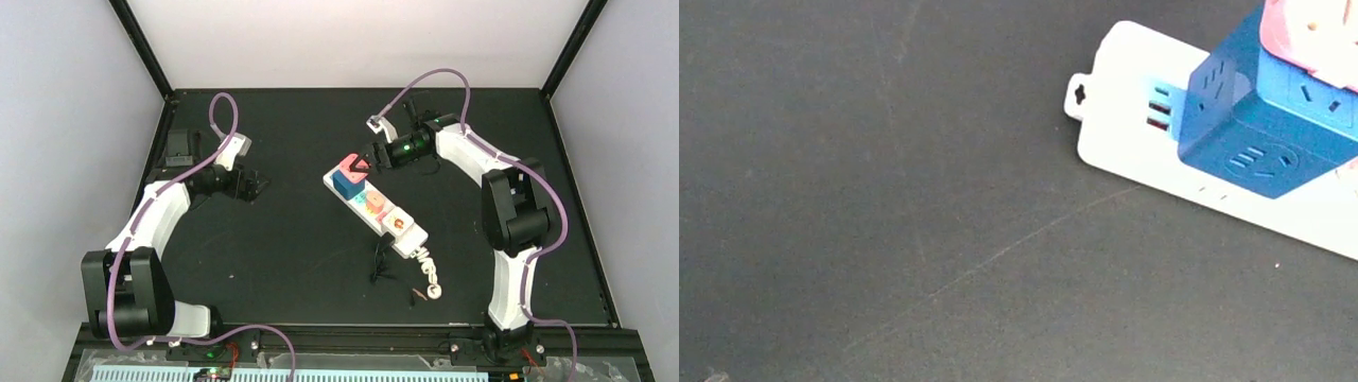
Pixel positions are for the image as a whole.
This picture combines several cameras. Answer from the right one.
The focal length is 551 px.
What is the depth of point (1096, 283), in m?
0.268
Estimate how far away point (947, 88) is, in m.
0.286
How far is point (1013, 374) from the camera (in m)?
0.243
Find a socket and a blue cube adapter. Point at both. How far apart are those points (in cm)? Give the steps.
Socket: pixel (1124, 126), depth ≈ 27.0 cm
Blue cube adapter: pixel (1270, 126), depth ≈ 22.7 cm
Difference across the image ≈ 5.1 cm
Depth difference = 27.0 - 22.7 = 4.3 cm
Total distance = √(difference across the image² + depth difference²) = √(5.1² + 4.3²) = 6.7 cm
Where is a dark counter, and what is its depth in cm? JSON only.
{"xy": [888, 239], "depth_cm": 25.0}
